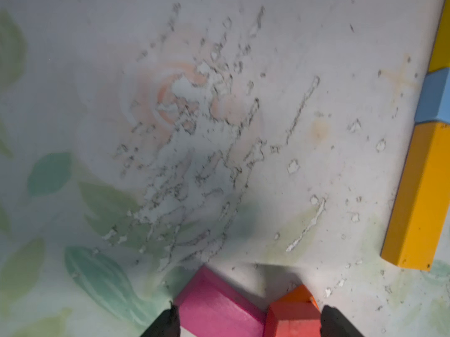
Which direction and how far sideways to align the fingertips with the red block seen at (291, 329)?
(1) right: 2 cm
(2) left: 2 cm
1
If the end effector wanted to touch the magenta block seen at (219, 320), how should it shift along each of its own axes?
(1) left: 2 cm; up: 3 cm; forward: 1 cm
(2) left: 2 cm; down: 3 cm; forward: 1 cm
2
As the gripper's camera sees it, which way, up or down, to aim at the red block seen at (291, 329)?
(1) up
(2) down
2
